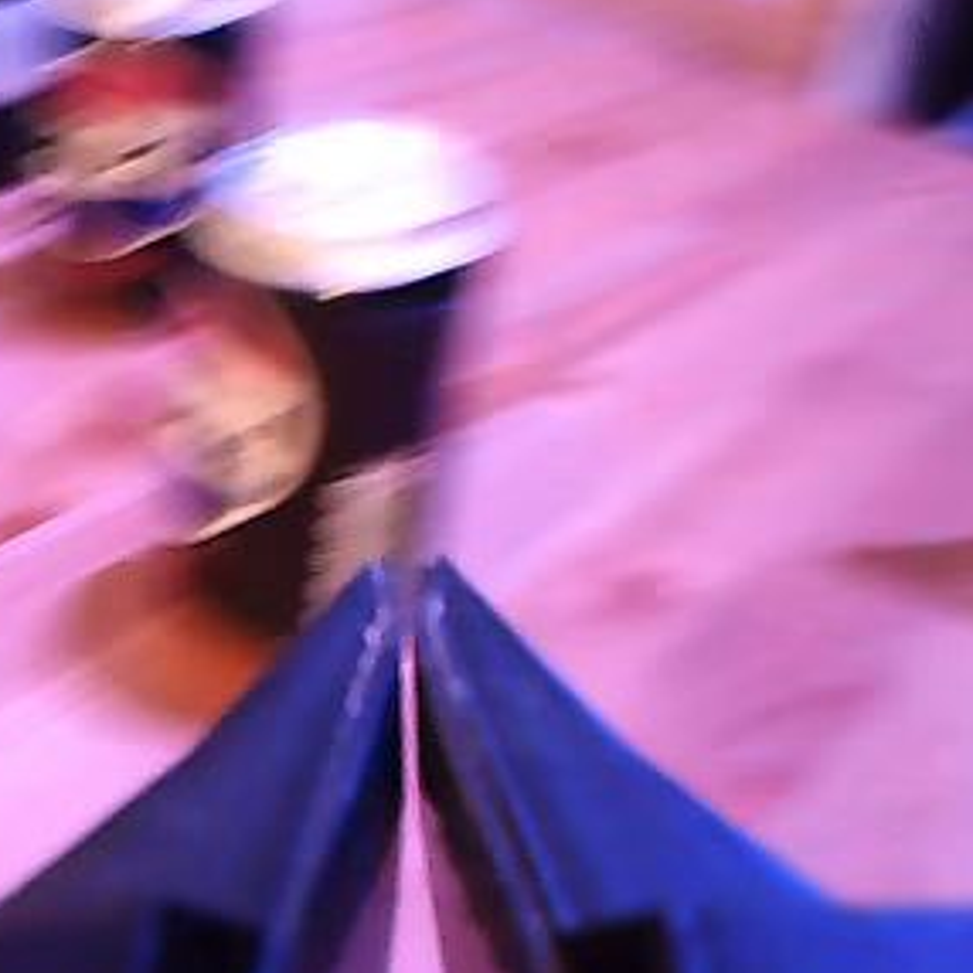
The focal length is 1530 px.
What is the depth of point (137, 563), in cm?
39.2
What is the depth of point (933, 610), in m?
0.416
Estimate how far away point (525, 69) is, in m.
0.788
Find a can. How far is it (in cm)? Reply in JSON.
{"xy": [341, 239], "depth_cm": 32.2}
